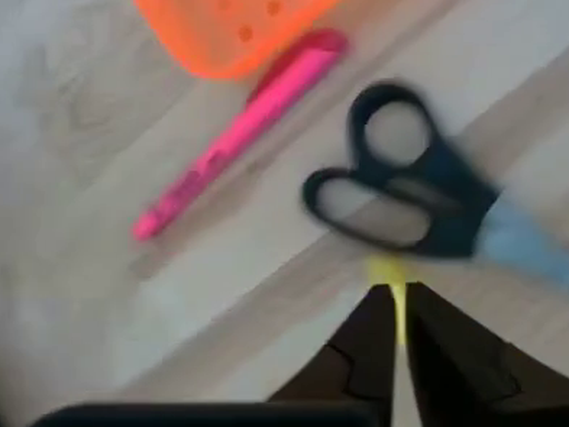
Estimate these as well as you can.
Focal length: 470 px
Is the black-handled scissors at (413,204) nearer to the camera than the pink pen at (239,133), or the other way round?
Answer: the black-handled scissors
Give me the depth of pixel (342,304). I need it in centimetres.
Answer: 22.1 centimetres
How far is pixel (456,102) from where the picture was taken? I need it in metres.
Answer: 0.189 metres
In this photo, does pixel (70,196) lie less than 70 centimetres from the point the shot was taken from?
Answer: yep
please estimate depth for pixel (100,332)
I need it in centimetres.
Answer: 28.3 centimetres
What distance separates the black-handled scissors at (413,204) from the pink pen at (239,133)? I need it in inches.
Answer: 3.5 inches
